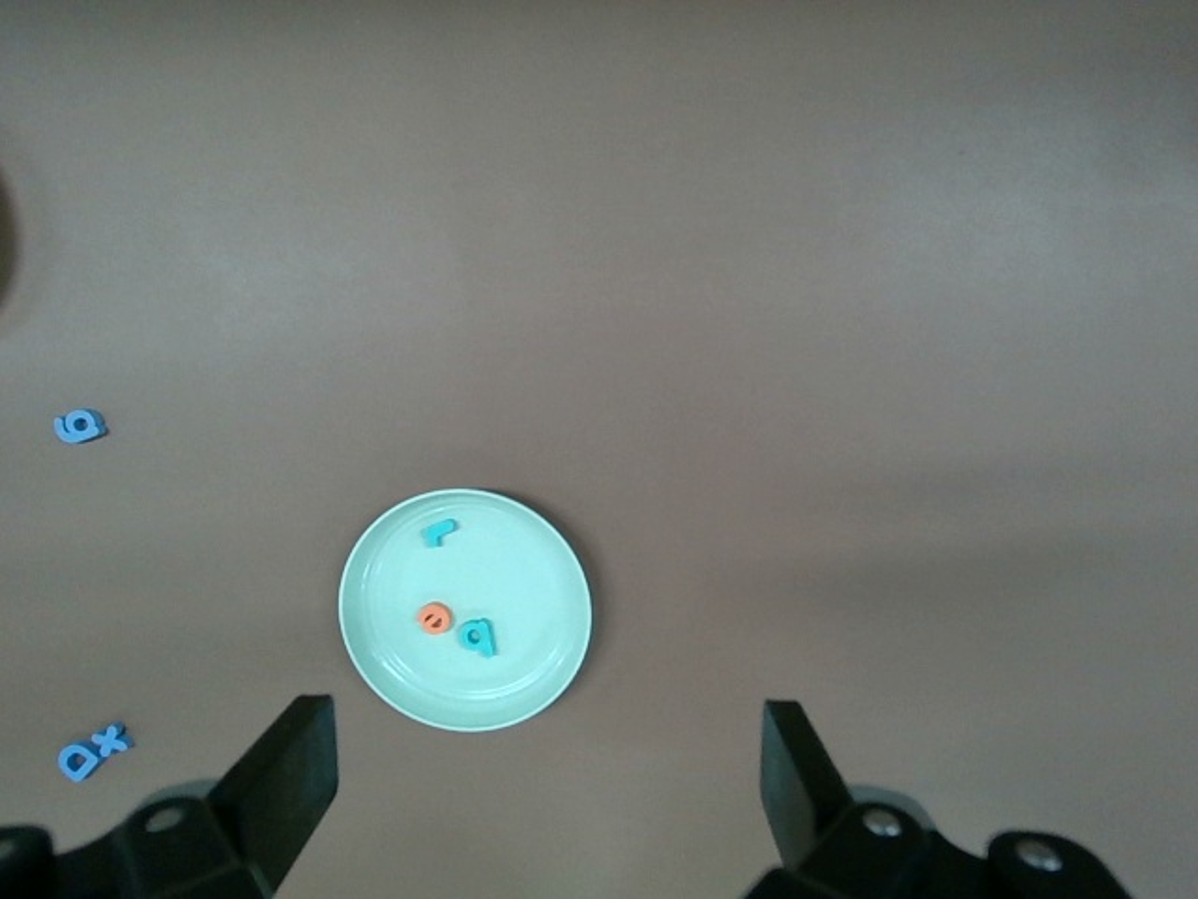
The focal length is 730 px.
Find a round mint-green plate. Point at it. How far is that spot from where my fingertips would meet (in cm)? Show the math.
Where the fingertips would meet: at (556, 716), depth ≈ 16.4 cm
Round mint-green plate: at (506, 570), depth ≈ 57.8 cm
Ahead = object depth − fingertip depth = 57.8 − 16.4 = 41.4 cm
Right of the fingertips ≈ -6.7 cm
Down from the fingertips ≈ 3.4 cm
Total distance = √(ahead² + right² + down²) = √(41.4² + (-6.7)² + 3.4²) = 42.1 cm
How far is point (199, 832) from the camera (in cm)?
10.4
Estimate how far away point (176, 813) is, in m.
0.107
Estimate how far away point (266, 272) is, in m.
0.553
